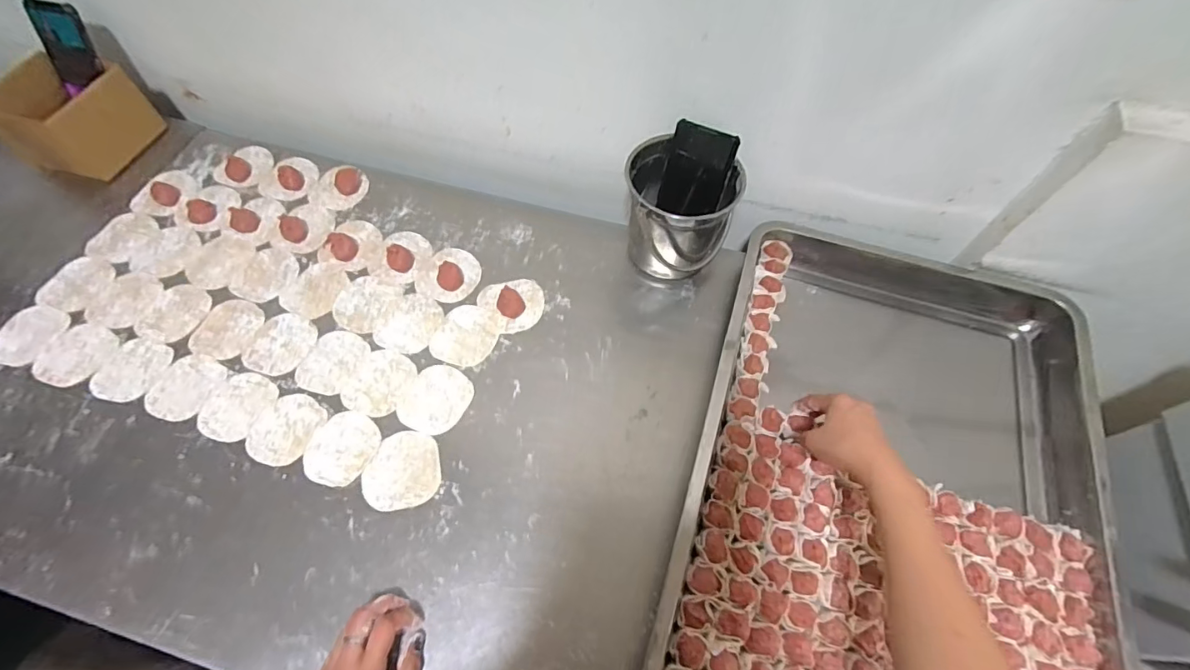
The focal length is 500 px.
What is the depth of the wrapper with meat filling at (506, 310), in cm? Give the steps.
Endpoints: (477, 304), (545, 304)
Physical span ≈ 8.6 cm
Apparent span = 545 − 477 = 68 px
Distance from the camera = focal length × physical span ÷ apparent span = 500 × 8.6 ÷ 68 = 63.2 cm
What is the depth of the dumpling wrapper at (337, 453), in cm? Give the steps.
Endpoints: (364, 415), (315, 482)
Physical span ≈ 9.1 cm
Apparent span = √((364 − 315)² + (482 − 415)²) = 83 px
Distance from the camera = focal length × physical span ÷ apparent span = 500 × 9.1 ÷ 83 = 54.8 cm
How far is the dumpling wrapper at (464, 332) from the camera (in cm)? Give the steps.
Endpoints: (484, 309), (446, 364)
Physical span ≈ 8.1 cm
Apparent span = √((484 − 446)² + (364 − 309)²) = 67 px
Distance from the camera = focal length × physical span ÷ apparent span = 500 × 8.1 ÷ 67 = 60.4 cm
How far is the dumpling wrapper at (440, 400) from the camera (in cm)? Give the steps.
Endpoints: (456, 368), (413, 430)
Physical span ≈ 8.6 cm
Apparent span = √((456 − 413)² + (430 − 368)²) = 75 px
Distance from the camera = focal length × physical span ÷ apparent span = 500 × 8.6 ÷ 75 = 57.3 cm
